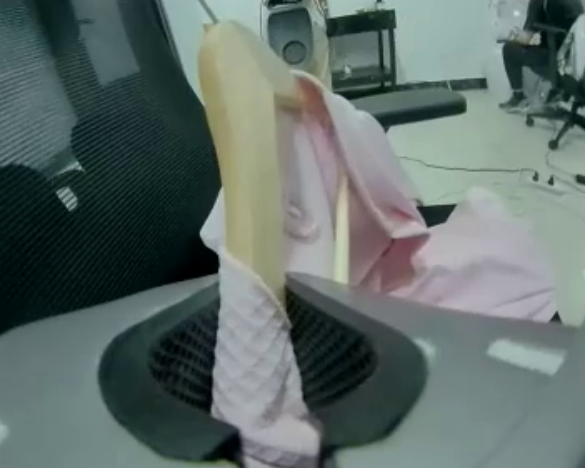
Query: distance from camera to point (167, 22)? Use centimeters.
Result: 118.8
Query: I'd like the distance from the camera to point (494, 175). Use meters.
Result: 1.190
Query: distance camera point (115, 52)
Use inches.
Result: 7.3
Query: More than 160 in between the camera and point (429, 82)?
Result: no
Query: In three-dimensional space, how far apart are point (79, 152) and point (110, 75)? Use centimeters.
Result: 9.8
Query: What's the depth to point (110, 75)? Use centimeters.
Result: 18.4
